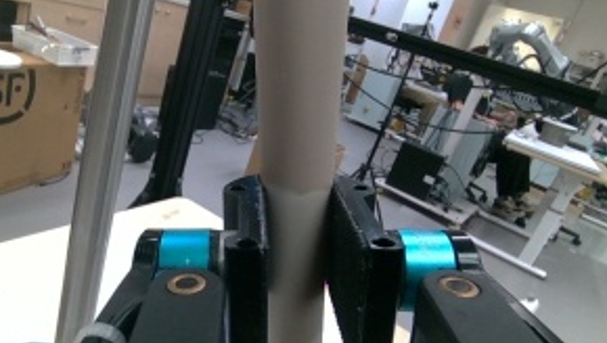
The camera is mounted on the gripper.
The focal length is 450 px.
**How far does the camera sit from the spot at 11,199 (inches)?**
65 in.

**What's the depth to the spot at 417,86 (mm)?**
4760 mm.

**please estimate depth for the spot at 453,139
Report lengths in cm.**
356 cm.

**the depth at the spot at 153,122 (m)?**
2.70 m.

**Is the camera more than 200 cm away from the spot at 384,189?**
Yes.

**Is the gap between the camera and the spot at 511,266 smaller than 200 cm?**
No.

